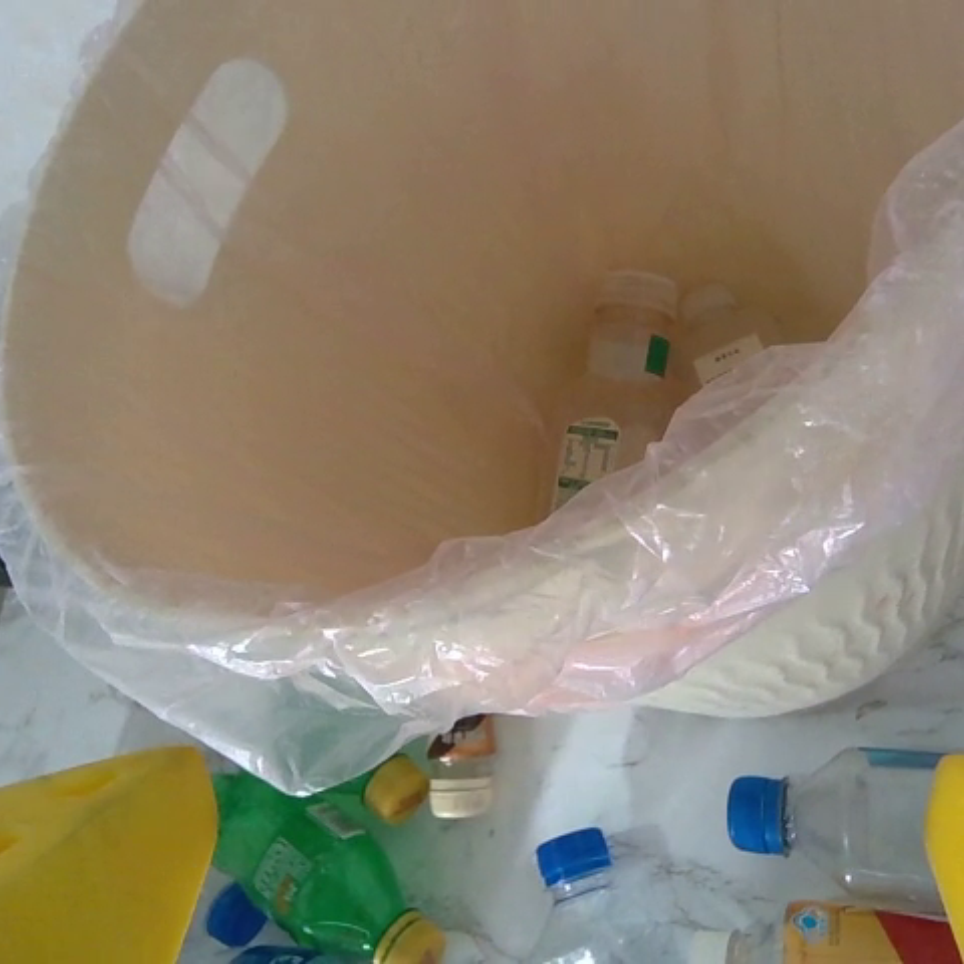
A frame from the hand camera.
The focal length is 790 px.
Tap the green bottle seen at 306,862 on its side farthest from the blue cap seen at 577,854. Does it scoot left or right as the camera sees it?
right
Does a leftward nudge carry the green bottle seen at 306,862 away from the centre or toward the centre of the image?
away from the centre
